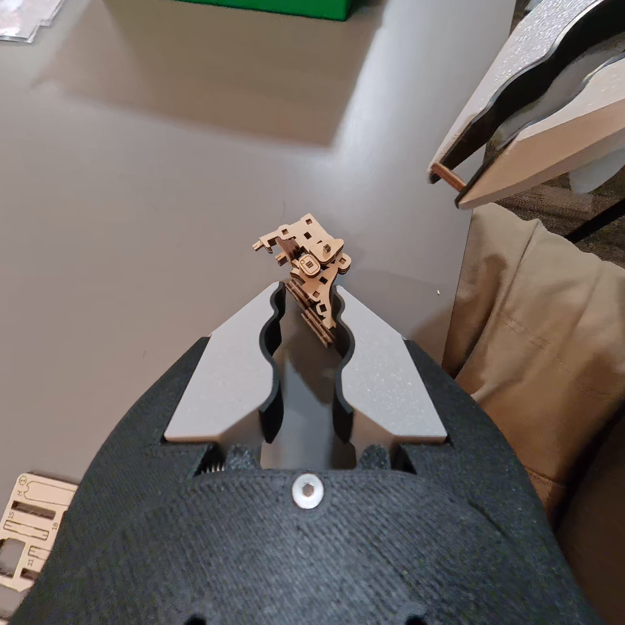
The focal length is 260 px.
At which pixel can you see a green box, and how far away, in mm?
(263, 8), 237 mm

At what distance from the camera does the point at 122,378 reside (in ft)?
0.543

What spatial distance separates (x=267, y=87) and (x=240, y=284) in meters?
0.173

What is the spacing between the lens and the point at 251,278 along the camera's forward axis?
176 millimetres

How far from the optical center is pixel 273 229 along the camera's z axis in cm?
18.4

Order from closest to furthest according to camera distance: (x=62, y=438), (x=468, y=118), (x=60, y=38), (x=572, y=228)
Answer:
(x=468, y=118), (x=62, y=438), (x=60, y=38), (x=572, y=228)

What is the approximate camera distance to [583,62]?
10.6 cm

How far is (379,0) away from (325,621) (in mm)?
379

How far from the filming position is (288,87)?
216mm

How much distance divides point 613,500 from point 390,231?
0.624 ft

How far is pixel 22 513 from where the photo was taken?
5.80 inches

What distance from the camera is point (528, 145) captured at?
9.0 centimetres

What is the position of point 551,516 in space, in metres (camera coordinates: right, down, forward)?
(0.153, 0.131, 0.168)

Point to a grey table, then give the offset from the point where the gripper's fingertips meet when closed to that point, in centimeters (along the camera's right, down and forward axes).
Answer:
(169, 209), offset (-10.7, -6.2, 4.3)

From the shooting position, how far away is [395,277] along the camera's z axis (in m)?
0.168

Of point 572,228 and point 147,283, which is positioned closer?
point 147,283

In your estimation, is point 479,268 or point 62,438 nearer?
point 62,438

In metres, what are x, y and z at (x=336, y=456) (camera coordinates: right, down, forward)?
(0.013, 0.079, 0.145)

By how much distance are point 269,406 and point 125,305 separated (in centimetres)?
16.1
